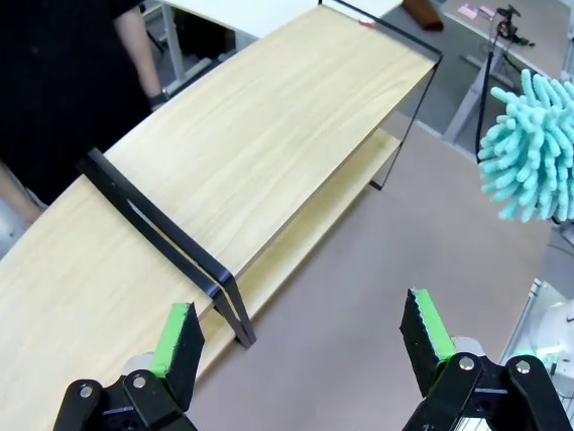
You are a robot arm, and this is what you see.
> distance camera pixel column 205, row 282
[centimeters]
28.4 centimeters
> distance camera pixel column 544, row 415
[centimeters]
6.4 centimeters
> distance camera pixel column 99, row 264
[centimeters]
30.0 centimeters
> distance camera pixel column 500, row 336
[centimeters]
60.5 centimeters
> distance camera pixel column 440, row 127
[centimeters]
198.0 centimeters
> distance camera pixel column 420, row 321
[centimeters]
11.3 centimeters
